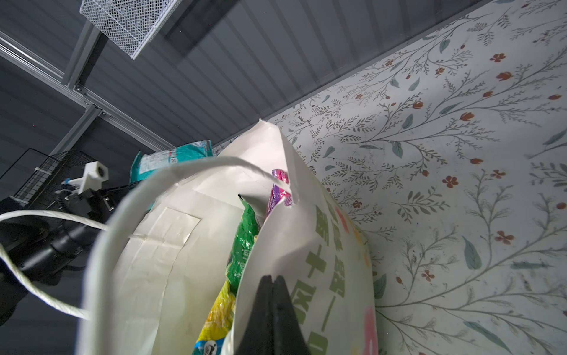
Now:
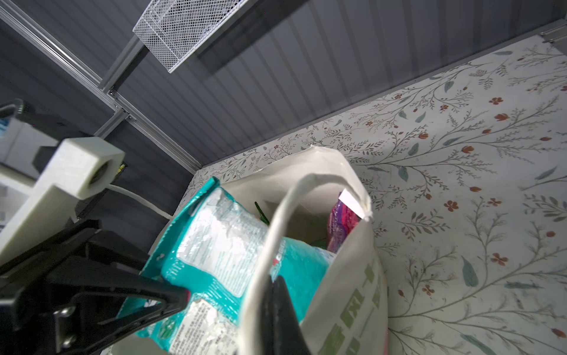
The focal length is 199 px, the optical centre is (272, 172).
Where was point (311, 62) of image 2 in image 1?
[292, 32]
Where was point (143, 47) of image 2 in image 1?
[100, 32]
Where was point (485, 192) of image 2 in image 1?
[488, 164]
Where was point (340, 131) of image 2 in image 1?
[329, 108]
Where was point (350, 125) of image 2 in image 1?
[339, 100]
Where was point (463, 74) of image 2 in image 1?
[460, 30]
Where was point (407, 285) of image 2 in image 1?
[405, 271]
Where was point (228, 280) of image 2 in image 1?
moved
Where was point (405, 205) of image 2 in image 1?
[400, 184]
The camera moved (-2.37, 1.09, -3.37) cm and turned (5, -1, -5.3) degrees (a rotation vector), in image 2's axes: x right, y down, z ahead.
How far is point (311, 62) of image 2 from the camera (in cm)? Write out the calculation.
Same point in image 1: (292, 32)
Lens distortion: small, but non-square pixels can throw off triangulation
Depth by eye ≈ 54.7 cm
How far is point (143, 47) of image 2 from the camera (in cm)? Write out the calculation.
Same point in image 1: (100, 32)
Lens distortion: small, but non-square pixels can throw off triangulation
Depth by eye ≈ 61.3 cm
